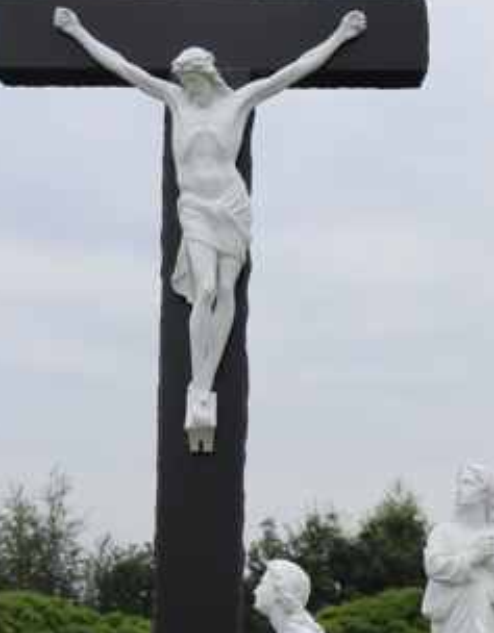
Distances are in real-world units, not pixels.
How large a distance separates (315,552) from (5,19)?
1445 centimetres

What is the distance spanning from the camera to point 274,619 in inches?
246

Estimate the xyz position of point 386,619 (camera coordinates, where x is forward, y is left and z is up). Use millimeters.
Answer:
(11163, -1127, -2450)

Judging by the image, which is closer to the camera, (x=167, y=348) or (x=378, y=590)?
(x=167, y=348)

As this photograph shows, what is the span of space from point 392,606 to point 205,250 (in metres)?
4.99

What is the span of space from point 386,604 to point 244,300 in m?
4.70

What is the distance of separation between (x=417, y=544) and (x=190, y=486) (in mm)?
15070

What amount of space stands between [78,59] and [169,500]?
8.38 feet

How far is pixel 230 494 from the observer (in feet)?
23.9

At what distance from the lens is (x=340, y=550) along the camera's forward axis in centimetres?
2105

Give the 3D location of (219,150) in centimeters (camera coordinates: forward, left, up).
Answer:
(744, 15, 89)

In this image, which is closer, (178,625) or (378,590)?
(178,625)

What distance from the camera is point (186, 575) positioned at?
718 cm

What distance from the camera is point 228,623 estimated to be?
711 cm

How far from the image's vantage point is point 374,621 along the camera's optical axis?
11.2 metres

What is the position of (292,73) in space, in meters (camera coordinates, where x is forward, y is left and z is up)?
(7.65, -0.25, 1.34)

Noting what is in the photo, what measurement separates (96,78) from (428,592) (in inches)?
135

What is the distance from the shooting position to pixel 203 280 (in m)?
7.30

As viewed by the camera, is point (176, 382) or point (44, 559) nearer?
point (176, 382)

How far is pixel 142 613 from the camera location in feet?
68.2

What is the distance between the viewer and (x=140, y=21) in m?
7.86
